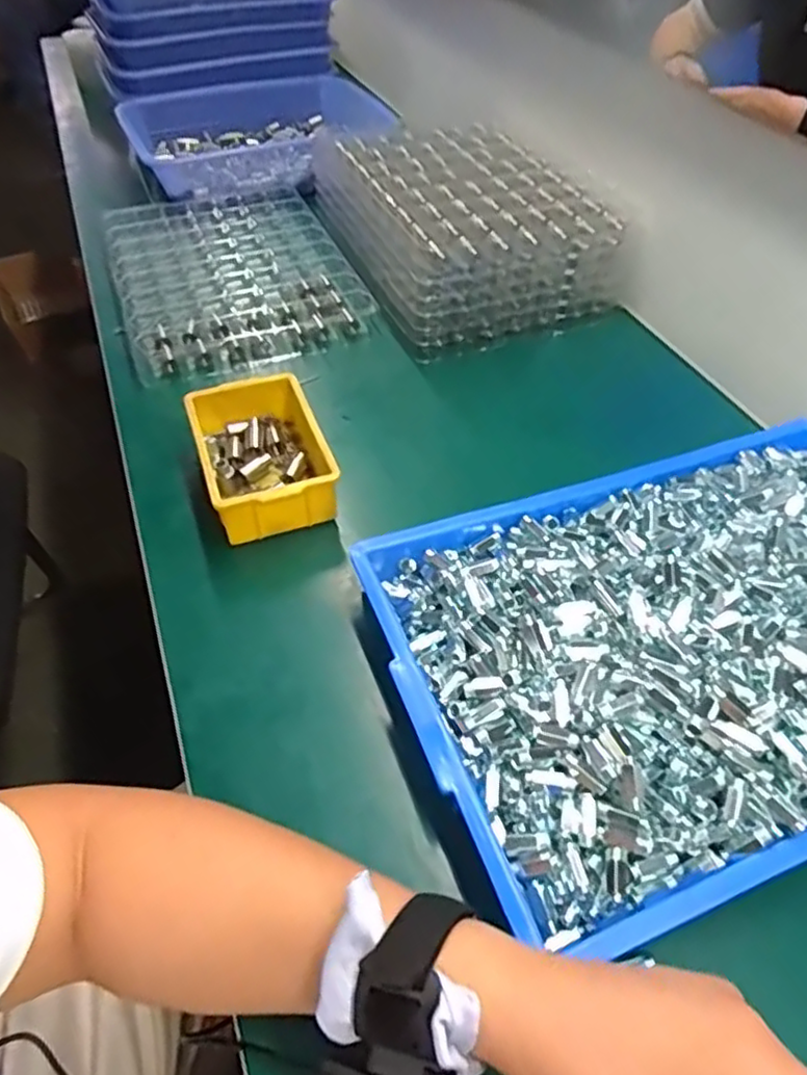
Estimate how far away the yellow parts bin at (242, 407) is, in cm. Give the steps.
Opposite edges: (246, 379), (287, 532)
Real size ~ 13.3 cm
Size in pixels = sqrt((287 - 246)**2 + (532 - 379)**2) = 158 px
Focal length ~ 680 px
Depth = focal length * real size / size in pixels = 680 * 13.3 / 158 = 57.2 cm
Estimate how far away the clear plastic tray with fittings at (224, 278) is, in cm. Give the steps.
Opposite edges: (114, 295), (372, 295)
Real size ~ 30.5 cm
Size in pixels = 372 - 114 = 258 px
Depth = focal length * real size / size in pixels = 680 * 30.5 / 258 = 80.4 cm
